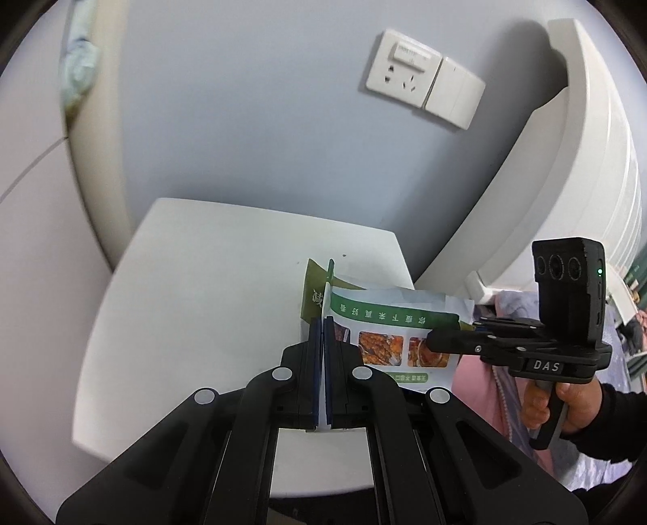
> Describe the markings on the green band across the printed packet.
White Chinese characters
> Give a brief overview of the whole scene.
A black two-fingered gripper reaches over a white table toward a printed packet with food pictures on it. On the right, a hand holds another black gripper device, near a curved white headboard and some bedding. A pale blue-grey wall with a white socket is in the background.
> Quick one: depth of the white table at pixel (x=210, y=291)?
Around 220 millimetres.
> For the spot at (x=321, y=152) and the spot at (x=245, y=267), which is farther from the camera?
The farther one is the spot at (x=321, y=152).
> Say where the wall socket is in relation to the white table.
The wall socket is on the wall above and behind the white table.
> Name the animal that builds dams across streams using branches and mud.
The beaver builds dams from branches and mud.
